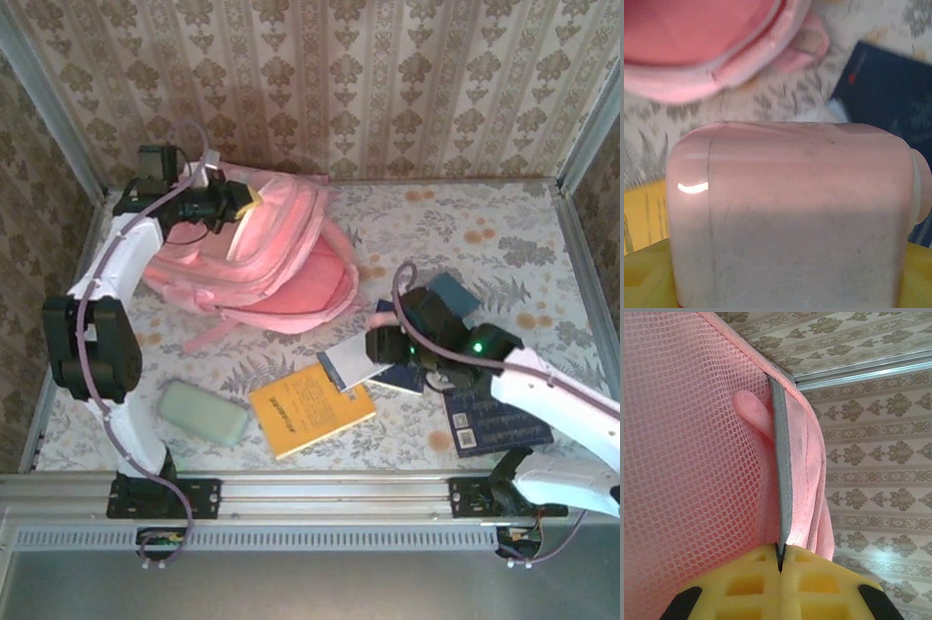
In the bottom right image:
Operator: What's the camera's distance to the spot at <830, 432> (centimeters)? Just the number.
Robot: 83.5
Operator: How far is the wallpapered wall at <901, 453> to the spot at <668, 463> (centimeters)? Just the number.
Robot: 76.9
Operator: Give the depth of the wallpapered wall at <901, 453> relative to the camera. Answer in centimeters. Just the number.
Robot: 74.6
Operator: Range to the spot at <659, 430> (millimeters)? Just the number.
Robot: 96
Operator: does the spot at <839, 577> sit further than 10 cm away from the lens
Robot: no
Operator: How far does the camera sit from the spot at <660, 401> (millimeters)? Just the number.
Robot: 96
